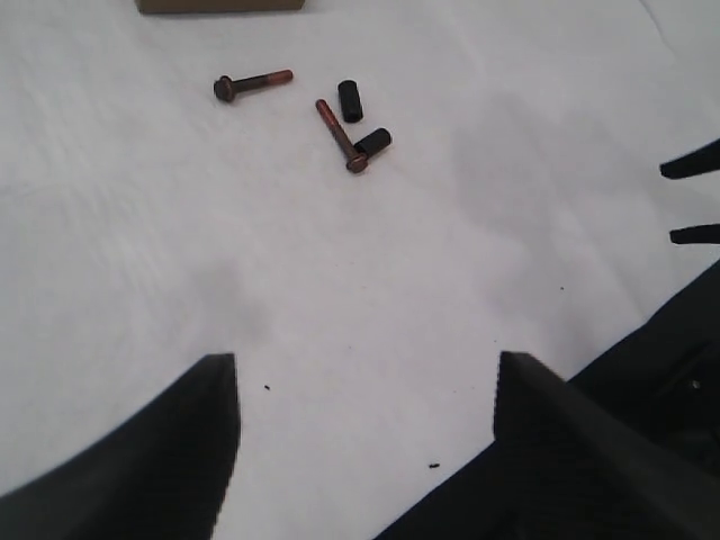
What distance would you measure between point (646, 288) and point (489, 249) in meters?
0.193

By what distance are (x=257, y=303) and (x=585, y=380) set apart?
30.3 cm

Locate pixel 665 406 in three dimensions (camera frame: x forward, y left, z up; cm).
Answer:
(52.5, -28.5, -15.0)

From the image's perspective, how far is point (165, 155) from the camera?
42.2 cm

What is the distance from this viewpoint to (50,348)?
342 millimetres

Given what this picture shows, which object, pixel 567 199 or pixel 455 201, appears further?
pixel 567 199

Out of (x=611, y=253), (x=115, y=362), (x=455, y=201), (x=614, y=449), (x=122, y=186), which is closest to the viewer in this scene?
(x=614, y=449)

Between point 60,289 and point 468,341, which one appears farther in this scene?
point 468,341

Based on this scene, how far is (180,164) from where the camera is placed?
0.424m

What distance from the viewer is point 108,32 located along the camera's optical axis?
1.456 ft

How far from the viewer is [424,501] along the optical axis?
0.398m

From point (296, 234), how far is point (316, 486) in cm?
18.4

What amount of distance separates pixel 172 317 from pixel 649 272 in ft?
1.594

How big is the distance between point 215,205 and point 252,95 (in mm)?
114

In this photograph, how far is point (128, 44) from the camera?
1.465ft

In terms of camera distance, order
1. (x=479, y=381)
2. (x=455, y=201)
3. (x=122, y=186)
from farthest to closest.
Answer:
(x=455, y=201) > (x=479, y=381) > (x=122, y=186)

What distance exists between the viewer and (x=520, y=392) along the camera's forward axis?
104 mm

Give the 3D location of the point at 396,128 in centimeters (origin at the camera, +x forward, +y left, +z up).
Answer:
(52.9, -3.4, 11.2)

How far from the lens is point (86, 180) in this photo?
0.391 metres

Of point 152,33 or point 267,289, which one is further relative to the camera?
point 152,33

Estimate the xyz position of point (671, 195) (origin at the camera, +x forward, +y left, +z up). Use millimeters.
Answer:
(666, -368, 61)

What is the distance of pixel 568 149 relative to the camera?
622mm

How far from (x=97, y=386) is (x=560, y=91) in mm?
572
